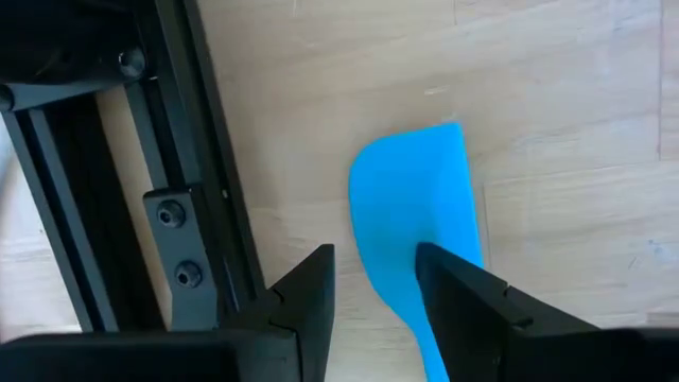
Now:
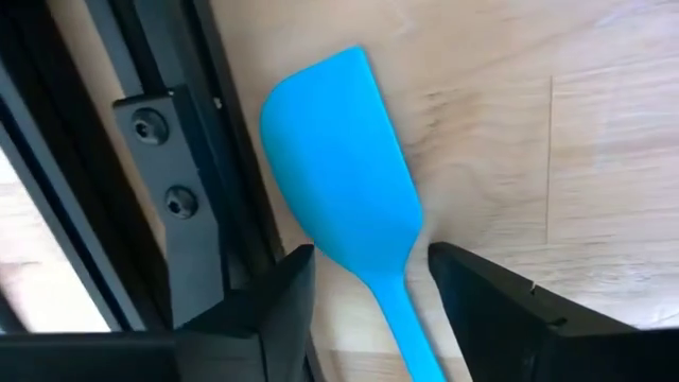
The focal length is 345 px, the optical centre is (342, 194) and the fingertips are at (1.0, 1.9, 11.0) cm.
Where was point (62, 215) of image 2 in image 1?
[81, 280]
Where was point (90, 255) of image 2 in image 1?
[99, 315]
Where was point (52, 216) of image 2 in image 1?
[72, 280]
